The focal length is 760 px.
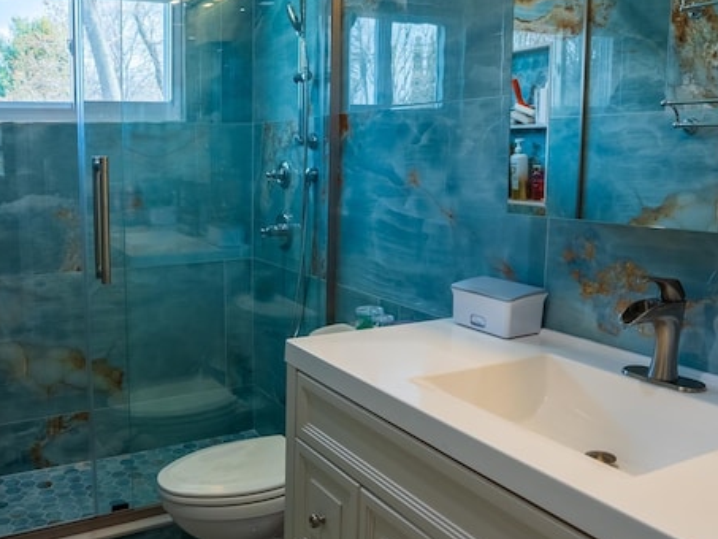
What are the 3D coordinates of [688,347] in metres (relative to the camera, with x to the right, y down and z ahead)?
(0.60, 0.14, 1.37)

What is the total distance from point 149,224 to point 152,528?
1033 millimetres

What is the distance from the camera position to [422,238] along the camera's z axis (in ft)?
6.92

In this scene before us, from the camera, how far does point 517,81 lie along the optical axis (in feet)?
5.73

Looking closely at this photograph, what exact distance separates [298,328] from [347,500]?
55.2 inches

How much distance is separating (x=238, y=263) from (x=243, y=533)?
1.03 m

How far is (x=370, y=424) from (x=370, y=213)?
1173 mm

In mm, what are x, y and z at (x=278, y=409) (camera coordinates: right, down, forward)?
(-309, 536, 2873)

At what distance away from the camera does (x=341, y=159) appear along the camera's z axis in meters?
2.55

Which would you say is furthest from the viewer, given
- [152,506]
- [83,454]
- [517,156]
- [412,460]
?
[83,454]

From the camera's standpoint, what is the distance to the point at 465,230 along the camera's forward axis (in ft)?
6.36

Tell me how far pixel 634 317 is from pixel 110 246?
1800 mm

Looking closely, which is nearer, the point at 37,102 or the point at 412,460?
the point at 412,460

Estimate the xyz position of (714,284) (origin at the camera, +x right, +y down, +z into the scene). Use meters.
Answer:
(0.62, 0.03, 1.33)

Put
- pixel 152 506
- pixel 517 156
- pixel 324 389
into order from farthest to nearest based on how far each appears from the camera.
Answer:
pixel 152 506
pixel 517 156
pixel 324 389

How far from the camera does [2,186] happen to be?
113 inches

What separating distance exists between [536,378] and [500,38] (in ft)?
2.70

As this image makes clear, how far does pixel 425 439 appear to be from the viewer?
1.16 m

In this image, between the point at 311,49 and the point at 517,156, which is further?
the point at 311,49

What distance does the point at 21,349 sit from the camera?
2977 mm

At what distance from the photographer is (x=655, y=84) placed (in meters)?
1.42

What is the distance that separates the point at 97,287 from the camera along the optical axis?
258cm

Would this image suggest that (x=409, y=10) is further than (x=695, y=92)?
Yes
